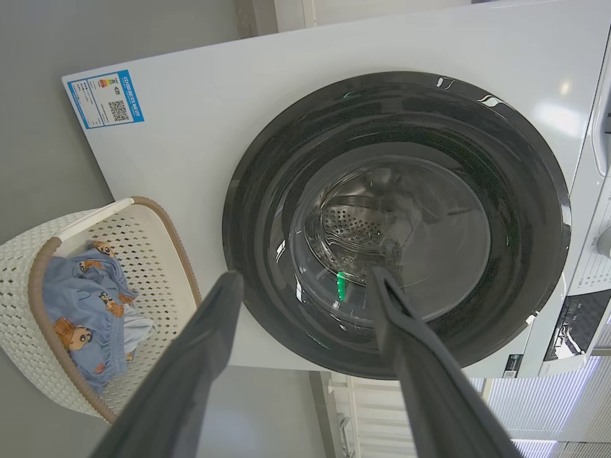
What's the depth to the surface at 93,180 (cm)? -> 48.1
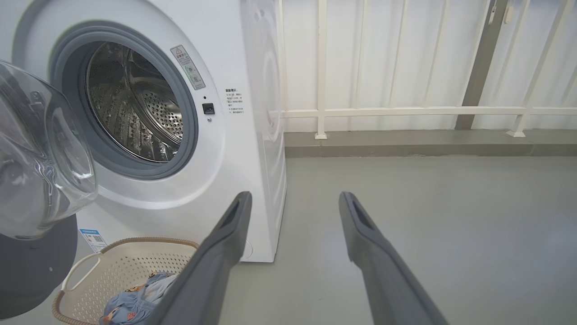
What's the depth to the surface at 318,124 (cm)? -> 122.6
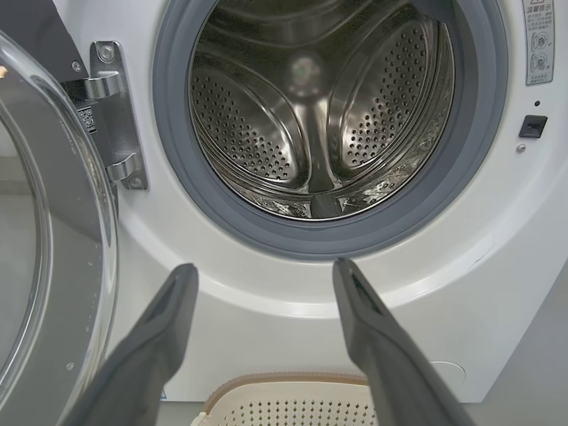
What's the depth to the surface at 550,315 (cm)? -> 71.1
